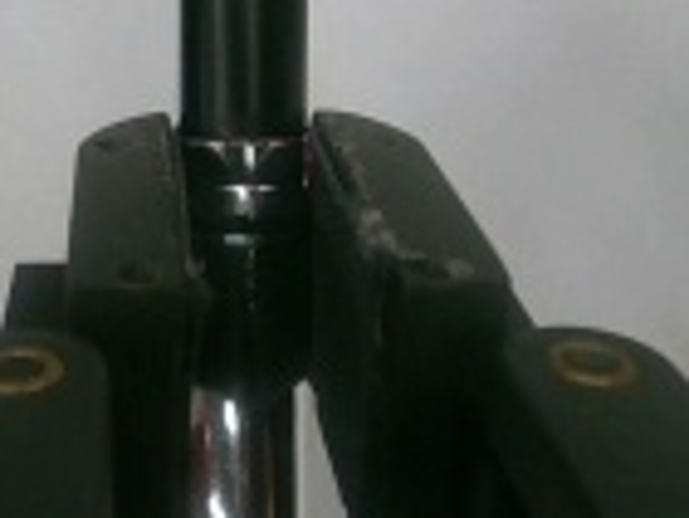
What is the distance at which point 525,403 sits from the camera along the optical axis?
0.238 ft

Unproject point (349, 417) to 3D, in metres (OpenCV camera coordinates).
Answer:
(0.000, 0.012, 0.085)

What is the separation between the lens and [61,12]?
0.665 ft

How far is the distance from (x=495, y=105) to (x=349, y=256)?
10.9 cm

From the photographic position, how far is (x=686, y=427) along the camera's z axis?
0.234 feet

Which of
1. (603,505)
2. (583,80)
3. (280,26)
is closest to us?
(603,505)

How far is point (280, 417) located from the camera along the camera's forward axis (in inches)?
3.72

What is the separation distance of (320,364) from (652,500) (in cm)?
3.5

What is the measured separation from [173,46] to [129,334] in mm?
133

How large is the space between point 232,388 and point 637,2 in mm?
124

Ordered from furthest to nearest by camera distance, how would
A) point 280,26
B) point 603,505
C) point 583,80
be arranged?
point 583,80
point 280,26
point 603,505

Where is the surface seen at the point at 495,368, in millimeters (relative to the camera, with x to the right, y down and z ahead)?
(10, 8, 77)

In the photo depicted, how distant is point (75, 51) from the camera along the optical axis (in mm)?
200

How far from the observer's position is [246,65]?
8.9 centimetres

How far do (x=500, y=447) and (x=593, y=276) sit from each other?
0.107 m

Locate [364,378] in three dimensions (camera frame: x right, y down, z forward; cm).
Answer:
(0.1, 0.9, 8.0)

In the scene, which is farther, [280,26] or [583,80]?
[583,80]

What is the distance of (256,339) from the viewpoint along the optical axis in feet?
0.300

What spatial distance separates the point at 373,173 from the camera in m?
0.089

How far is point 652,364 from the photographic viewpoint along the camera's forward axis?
0.257 ft
